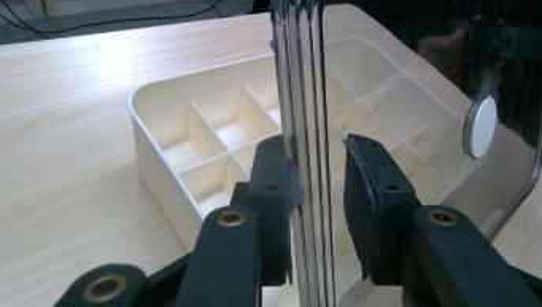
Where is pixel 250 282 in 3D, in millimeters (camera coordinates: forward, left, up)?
(56, 3, -21)

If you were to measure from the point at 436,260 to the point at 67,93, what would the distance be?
35.7 centimetres

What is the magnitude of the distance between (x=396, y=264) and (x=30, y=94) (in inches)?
13.88

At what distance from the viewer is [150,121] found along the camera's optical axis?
286mm

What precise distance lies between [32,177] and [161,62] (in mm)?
182

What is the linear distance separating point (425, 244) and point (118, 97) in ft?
1.11

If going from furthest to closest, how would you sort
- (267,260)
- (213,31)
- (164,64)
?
(213,31) → (164,64) → (267,260)

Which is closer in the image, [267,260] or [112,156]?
[267,260]

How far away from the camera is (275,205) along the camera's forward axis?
3.11 inches

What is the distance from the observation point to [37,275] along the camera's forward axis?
233 millimetres

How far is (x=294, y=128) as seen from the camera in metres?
0.09

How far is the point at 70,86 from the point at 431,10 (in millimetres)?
320

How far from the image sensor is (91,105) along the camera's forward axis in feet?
1.08

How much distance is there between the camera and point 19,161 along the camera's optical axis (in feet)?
0.91

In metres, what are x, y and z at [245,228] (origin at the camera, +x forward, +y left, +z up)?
(0.069, 0.005, -0.015)

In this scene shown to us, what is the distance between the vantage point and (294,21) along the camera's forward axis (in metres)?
0.08

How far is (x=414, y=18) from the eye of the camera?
7.00 inches

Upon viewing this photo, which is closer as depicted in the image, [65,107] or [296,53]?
[296,53]

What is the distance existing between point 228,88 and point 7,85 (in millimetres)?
199

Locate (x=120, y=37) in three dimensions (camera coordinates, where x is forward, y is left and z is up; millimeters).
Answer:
(401, 175, 135)

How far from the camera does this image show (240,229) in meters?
0.07

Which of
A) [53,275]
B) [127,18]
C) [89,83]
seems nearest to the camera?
[53,275]

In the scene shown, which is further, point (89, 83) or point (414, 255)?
point (89, 83)
